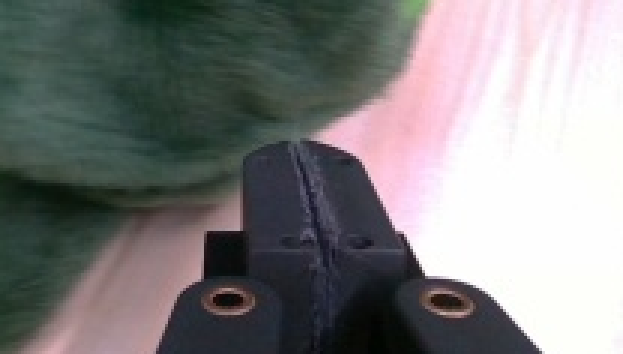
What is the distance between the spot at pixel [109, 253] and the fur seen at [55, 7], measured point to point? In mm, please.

about 60 mm

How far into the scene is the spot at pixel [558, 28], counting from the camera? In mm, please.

about 207 mm

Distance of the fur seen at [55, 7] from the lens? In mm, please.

about 100 mm

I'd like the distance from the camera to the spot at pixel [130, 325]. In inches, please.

about 5.3 in

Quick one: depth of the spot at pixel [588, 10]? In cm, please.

about 21.3 cm

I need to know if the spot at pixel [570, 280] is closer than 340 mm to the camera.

yes

